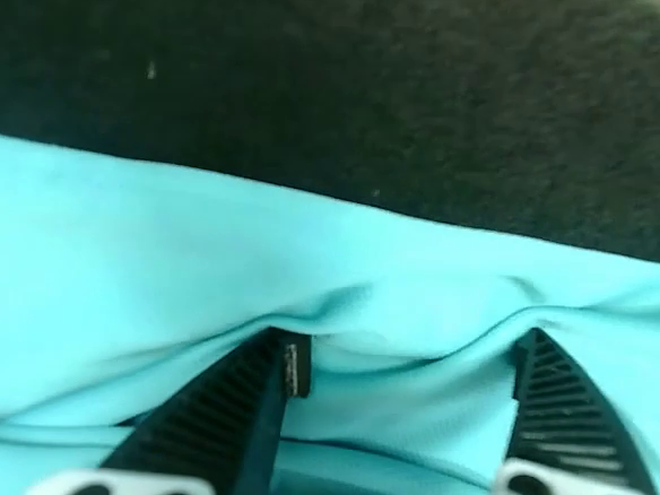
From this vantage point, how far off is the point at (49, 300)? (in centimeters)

11.1

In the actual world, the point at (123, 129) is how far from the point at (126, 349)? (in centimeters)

4.8

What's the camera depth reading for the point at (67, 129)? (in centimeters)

10.5

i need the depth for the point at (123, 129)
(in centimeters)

10.5

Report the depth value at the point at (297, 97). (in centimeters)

10.0

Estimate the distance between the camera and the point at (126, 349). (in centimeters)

11.5

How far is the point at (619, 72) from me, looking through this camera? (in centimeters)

9.4

